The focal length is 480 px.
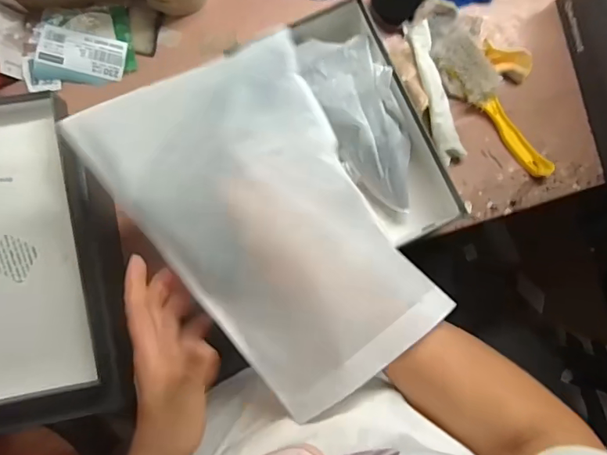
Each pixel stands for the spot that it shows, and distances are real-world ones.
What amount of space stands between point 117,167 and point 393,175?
0.326 meters

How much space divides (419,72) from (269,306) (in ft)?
1.360

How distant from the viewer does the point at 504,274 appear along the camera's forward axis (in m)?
1.306

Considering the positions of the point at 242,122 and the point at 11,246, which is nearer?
the point at 242,122

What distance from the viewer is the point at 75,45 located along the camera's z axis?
0.608 m

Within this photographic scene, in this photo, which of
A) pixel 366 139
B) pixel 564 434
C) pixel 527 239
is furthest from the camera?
pixel 527 239

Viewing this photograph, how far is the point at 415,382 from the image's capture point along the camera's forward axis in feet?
1.243

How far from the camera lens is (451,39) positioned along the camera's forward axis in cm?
62.7

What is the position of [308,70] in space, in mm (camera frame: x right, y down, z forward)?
(6, -191, 584)

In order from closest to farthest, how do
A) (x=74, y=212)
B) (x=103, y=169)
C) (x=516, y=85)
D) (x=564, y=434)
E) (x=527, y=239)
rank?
(x=564, y=434)
(x=103, y=169)
(x=74, y=212)
(x=516, y=85)
(x=527, y=239)

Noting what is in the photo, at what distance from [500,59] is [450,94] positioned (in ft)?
0.273

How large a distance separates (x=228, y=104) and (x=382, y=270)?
0.180 metres

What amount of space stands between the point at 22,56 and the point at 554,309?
133.8cm

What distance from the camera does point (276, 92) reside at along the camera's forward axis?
0.421 m

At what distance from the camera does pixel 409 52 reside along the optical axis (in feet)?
2.081

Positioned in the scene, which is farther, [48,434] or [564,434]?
[48,434]

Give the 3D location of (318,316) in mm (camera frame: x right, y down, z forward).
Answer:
(12, 67, 361)

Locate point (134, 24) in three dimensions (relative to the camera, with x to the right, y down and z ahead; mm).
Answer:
(-215, -260, 622)

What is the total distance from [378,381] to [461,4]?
21.45 inches

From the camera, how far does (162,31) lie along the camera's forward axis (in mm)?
629

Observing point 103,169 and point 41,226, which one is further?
point 41,226

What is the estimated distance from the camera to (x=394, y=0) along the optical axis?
2.125 feet

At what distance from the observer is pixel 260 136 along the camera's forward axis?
0.387 metres
